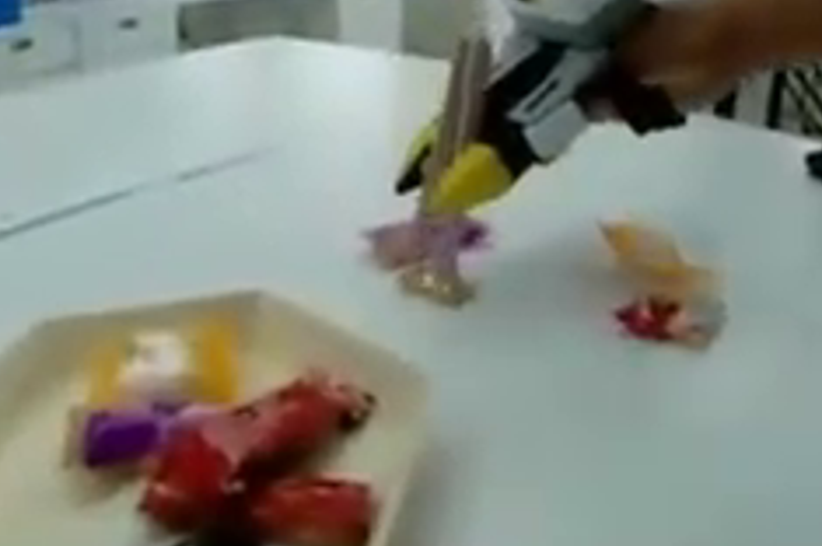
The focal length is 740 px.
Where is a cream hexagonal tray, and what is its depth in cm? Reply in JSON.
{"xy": [47, 533], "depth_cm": 24.3}
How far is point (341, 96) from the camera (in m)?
0.912
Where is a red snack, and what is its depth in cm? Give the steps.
Position in the image: (313, 516)
Opposite edges: (250, 506), (372, 521)
Span in pixels = sqrt((372 - 250)^2 + (521 - 506)^2) = 123 px
True span: about 4.3 cm
Depth = focal length * true span / span in pixels = 740 * 4.3 / 123 = 25.9 cm
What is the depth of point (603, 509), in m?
0.272
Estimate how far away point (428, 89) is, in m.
0.941
